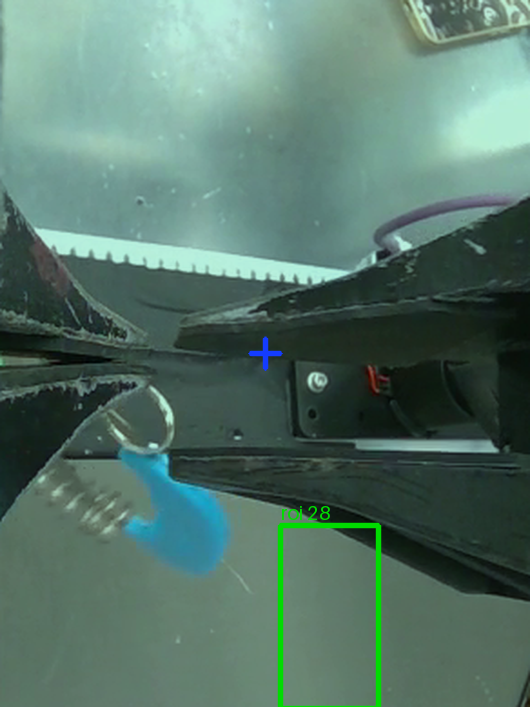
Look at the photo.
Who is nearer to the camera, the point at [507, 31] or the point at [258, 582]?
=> the point at [258, 582]
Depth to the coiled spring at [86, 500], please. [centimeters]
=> ~38.6 cm
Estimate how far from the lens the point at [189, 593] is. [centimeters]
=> ~40.2 cm
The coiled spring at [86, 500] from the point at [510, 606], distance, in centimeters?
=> ~32.4 cm
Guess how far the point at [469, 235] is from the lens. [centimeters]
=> ~12.4 cm
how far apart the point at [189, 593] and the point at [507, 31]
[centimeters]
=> ~55.3 cm
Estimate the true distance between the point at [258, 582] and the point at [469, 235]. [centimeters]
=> ~34.2 cm
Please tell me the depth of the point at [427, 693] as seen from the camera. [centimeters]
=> ~46.5 cm
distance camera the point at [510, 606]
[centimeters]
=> ~51.7 cm
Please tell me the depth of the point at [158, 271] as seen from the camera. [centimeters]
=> ~43.5 cm
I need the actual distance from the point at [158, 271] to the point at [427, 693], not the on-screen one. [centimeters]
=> ~32.6 cm
